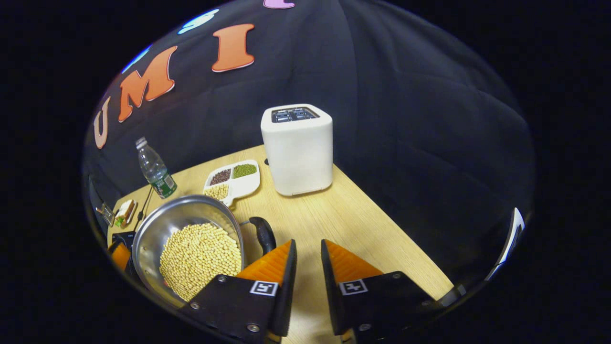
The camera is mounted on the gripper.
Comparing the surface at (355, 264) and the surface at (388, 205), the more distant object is the surface at (388, 205).
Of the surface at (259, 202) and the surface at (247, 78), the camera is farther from the surface at (247, 78).
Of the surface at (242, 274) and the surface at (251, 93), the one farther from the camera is the surface at (251, 93).
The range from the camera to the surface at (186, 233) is 20.7 centimeters.
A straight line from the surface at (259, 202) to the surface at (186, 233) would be 17.8 centimeters long.
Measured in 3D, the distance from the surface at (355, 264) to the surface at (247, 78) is 65.6 centimeters.
